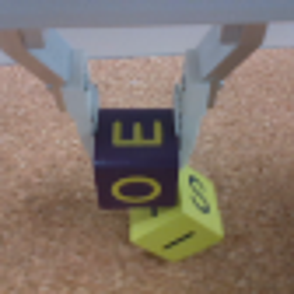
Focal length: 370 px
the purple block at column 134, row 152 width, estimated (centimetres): 4
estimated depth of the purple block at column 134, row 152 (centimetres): 16
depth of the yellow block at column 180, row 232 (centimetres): 18
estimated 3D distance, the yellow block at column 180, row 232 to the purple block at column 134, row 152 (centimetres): 5
